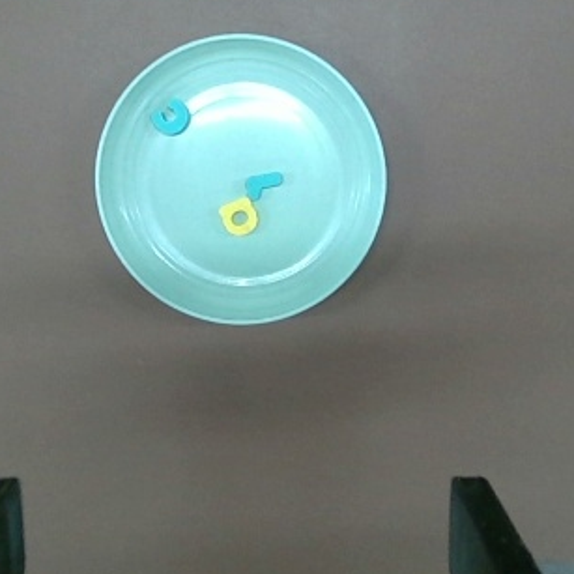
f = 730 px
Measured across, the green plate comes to 197 mm.
